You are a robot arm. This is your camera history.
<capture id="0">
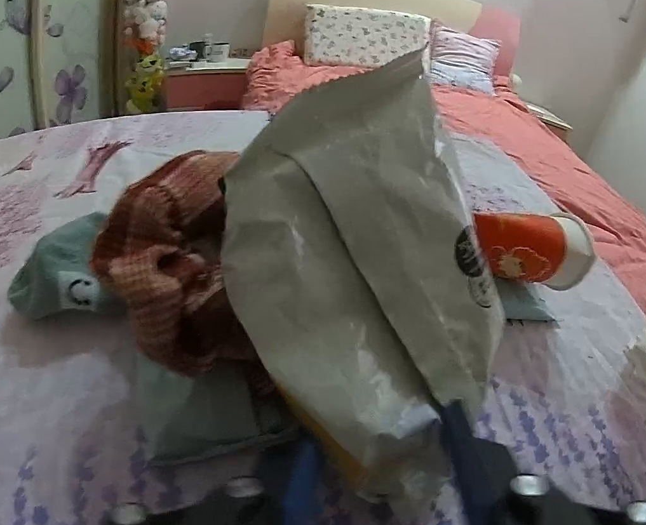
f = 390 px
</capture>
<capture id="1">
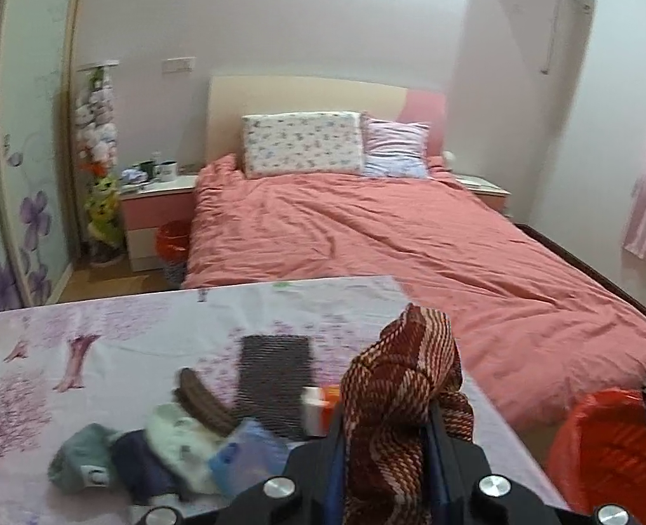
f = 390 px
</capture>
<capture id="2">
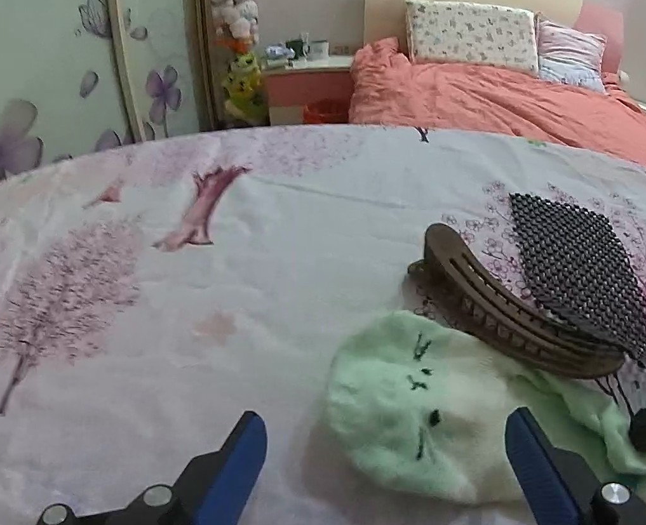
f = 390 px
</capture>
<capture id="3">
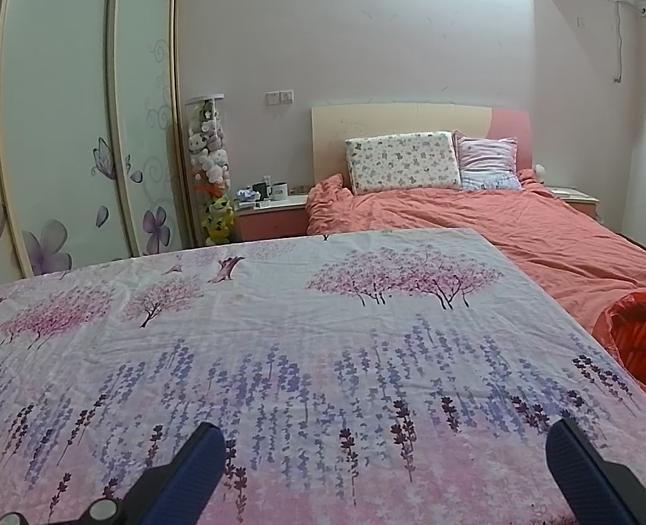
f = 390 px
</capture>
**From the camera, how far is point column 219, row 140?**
220.7 centimeters

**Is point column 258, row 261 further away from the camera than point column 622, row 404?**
Yes

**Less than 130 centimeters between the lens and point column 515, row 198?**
No

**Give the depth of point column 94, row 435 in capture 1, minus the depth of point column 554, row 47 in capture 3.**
-189.3 centimeters

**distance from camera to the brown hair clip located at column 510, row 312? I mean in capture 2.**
14.3 centimeters

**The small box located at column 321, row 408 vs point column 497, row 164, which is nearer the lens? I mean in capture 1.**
The small box located at column 321, row 408

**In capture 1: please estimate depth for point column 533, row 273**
122.9 centimeters

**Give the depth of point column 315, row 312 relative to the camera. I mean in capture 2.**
16.9 centimeters

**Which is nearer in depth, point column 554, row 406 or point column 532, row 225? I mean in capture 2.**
Point column 554, row 406

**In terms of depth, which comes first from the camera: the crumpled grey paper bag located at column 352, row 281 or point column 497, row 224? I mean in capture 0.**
The crumpled grey paper bag located at column 352, row 281

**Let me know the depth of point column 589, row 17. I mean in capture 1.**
211.4 centimeters

